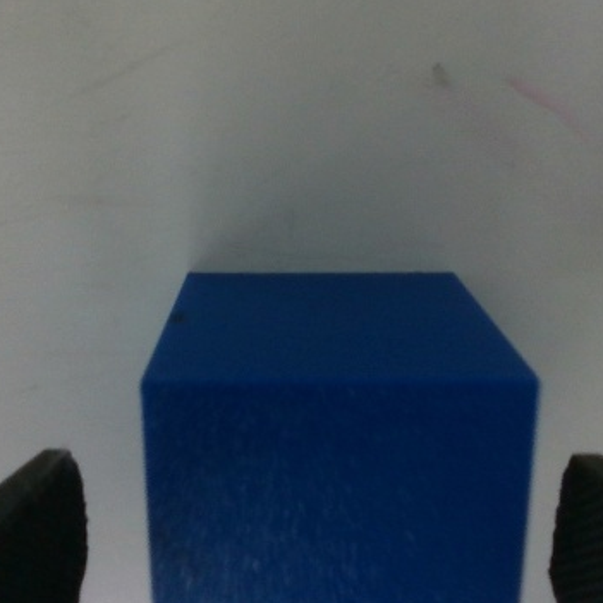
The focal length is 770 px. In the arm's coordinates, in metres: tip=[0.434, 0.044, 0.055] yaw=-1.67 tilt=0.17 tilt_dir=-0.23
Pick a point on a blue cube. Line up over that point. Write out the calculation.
Blue cube: pixel (335, 421)
Where the gripper would land: (316, 515)
Gap right in the image ≈ 0.001 m
Gap up in the image ≈ 0.021 m
Image right, in the arm's axes = (cos(yaw), sin(yaw)) = (cos(-1.67), sin(-1.67)) = (-0.099, -0.995)
Image up, in the arm's axes = (-sin(yaw), cos(yaw)) = (0.995, -0.099)
Move = gap right × image right + gap up × image up = 0.001 × (-0.099, -0.995) + 0.021 × (0.995, -0.099) = (0.021, -0.003) m
Goal = tip + move = (0.434, 0.044) + (0.021, -0.003) = (0.455, 0.041) m
Length of the move = √(0.021² + (-0.003)²) = 0.021 m
Lined up to begin with (within 0.02 m)? 0.021 ≥ 0.02, so no
